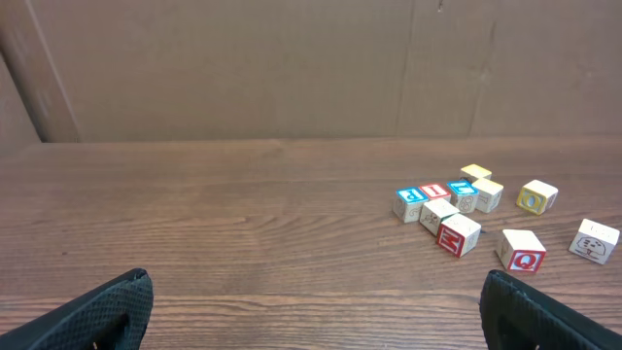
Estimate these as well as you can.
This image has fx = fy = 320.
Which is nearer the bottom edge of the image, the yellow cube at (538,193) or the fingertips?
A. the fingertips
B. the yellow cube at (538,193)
A
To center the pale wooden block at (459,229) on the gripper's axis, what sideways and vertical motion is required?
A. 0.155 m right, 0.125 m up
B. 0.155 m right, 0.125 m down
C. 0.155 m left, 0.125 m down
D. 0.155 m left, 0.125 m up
B
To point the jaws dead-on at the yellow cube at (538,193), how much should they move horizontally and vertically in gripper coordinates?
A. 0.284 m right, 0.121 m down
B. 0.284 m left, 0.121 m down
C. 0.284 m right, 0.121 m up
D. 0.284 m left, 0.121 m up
A
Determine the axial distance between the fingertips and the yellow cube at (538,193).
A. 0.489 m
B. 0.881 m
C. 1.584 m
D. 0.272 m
D
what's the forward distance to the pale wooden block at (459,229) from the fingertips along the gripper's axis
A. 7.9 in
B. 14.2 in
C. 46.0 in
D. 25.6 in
A
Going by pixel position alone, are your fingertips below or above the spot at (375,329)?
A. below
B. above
B
